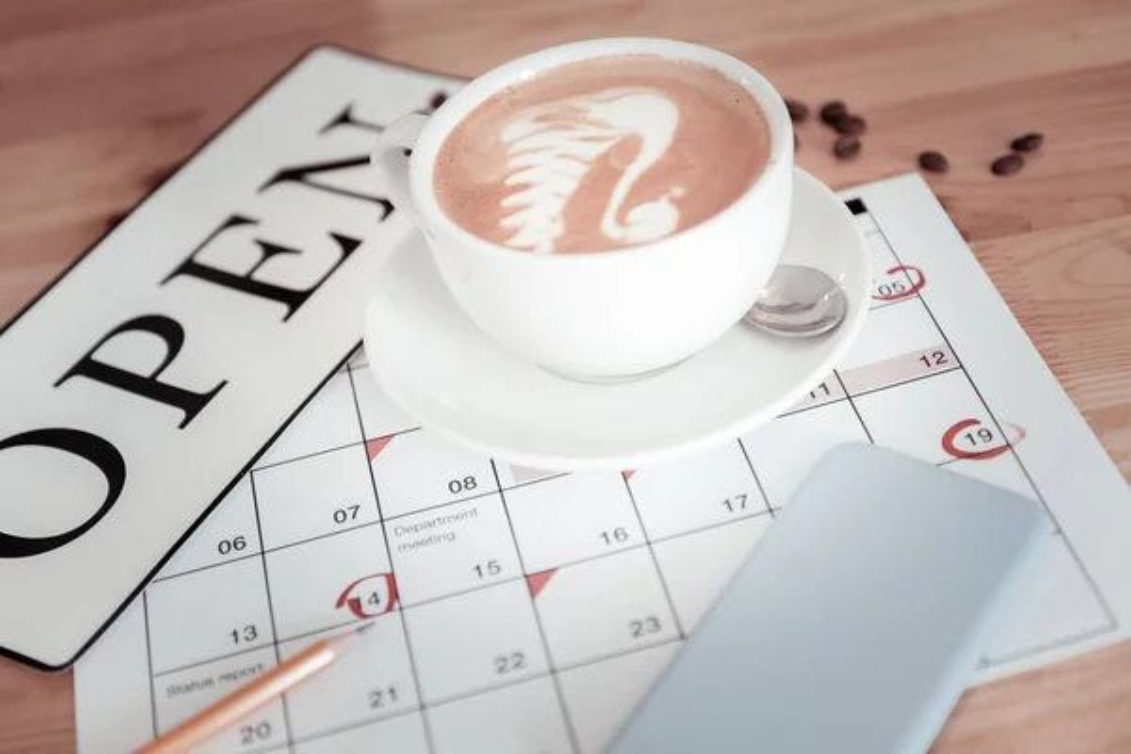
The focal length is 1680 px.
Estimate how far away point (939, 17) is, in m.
0.670
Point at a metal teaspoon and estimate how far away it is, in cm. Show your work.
Position in the image: (798, 304)
Endpoints: (747, 311), (845, 298)
Span in the image = sqrt((845 - 747)^2 + (311 - 298)^2) = 99 px
True span ≈ 3.1 cm
Distance from the camera = focal length * true span / span in the image = 1680 * 3.1 / 99 = 52.6 cm
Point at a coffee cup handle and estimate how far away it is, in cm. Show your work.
Position in the image: (398, 161)
Endpoints: (398, 210), (402, 115)
Span in the image = sqrt((402 - 398)^2 + (210 - 115)^2) = 95 px
True span ≈ 3.0 cm
Distance from the camera = focal length * true span / span in the image = 1680 * 3.0 / 95 = 53.1 cm
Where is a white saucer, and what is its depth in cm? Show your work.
Position in the image: (606, 415)
Endpoints: (383, 389), (858, 332)
Span in the image = sqrt((858 - 383)^2 + (389 - 332)^2) = 478 px
True span ≈ 14.5 cm
Distance from the camera = focal length * true span / span in the image = 1680 * 14.5 / 478 = 51.0 cm
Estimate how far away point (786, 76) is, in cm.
65.5
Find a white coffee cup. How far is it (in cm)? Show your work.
Position in the image: (602, 283)
Endpoints: (391, 200), (775, 264)
Span in the image = sqrt((775 - 391)^2 + (264 - 200)^2) = 389 px
True span ≈ 11.2 cm
Distance from the camera = focal length * true span / span in the image = 1680 * 11.2 / 389 = 48.4 cm
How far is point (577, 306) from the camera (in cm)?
47.3
